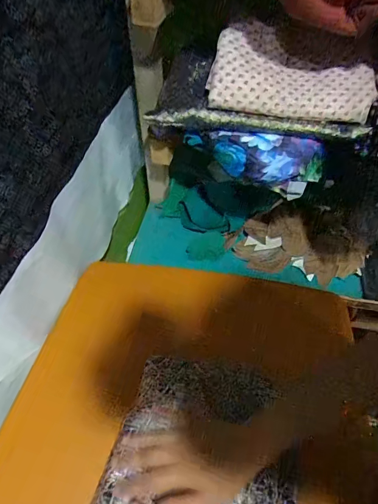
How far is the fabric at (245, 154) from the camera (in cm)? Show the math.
Edges: (183, 141), (324, 153)
Physical size ~ 23.7 cm
Size in pixels = sqrt((324 - 183)**2 + (153 - 141)**2) = 142 px
Focal length ~ 360 px
Depth = focal length * physical size / size in pixels = 360 * 23.7 / 142 = 60.1 cm
